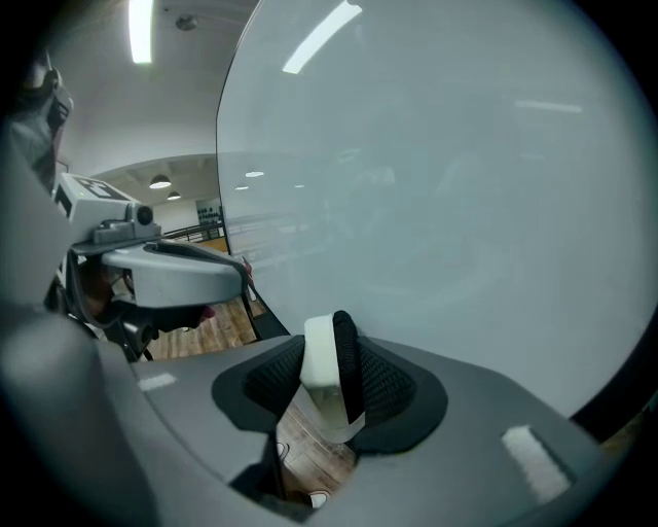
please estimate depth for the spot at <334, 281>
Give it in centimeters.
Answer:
It's 14.8 centimeters away.
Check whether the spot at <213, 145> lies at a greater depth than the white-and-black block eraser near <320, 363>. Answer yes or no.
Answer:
yes
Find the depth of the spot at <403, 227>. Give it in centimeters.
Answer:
Its depth is about 8.4 centimeters.
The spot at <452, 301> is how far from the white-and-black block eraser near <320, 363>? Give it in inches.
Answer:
That's roughly 3.4 inches.
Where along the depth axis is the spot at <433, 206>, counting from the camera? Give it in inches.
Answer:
Looks like 2.6 inches.
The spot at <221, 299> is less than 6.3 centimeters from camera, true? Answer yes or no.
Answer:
no
